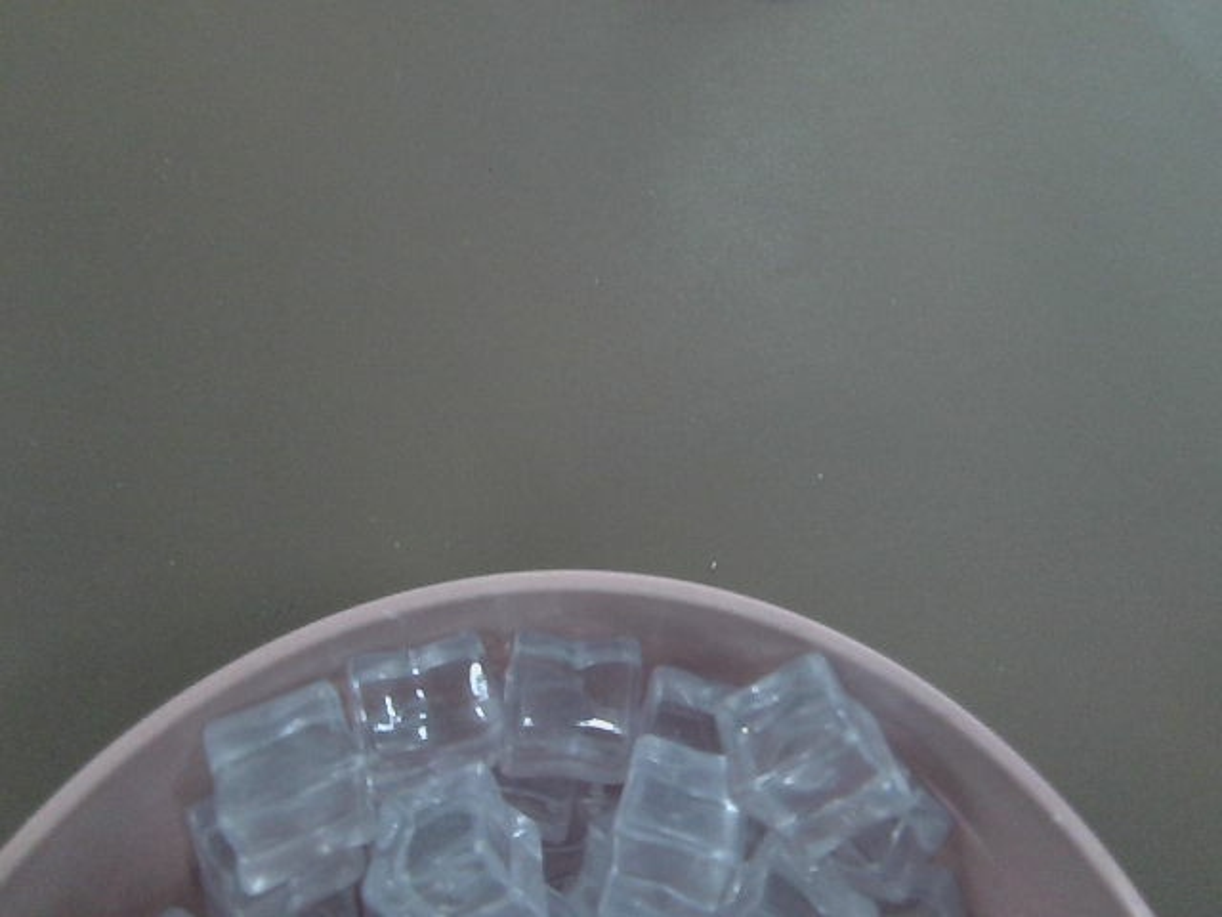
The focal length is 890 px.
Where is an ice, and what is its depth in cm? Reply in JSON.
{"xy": [287, 763], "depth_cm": 14.3}
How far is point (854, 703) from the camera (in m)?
0.155
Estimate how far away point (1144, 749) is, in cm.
23.5
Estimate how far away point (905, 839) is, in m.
0.157
